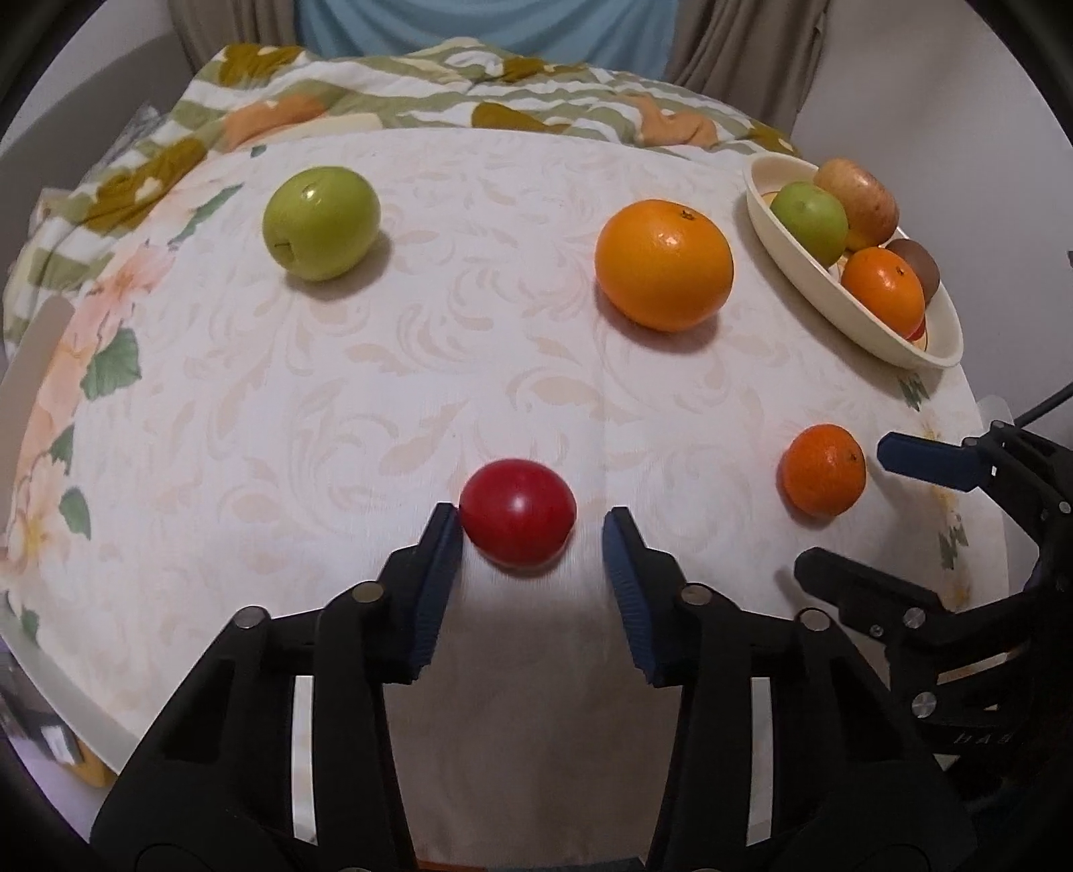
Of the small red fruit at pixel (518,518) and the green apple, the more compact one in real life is the small red fruit.
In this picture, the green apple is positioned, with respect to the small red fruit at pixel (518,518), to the left.
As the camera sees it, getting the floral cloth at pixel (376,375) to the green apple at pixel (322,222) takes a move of 25 millimetres to the left, 62 millimetres up and 11 millimetres back.
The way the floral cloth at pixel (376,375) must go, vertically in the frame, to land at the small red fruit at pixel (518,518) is down.
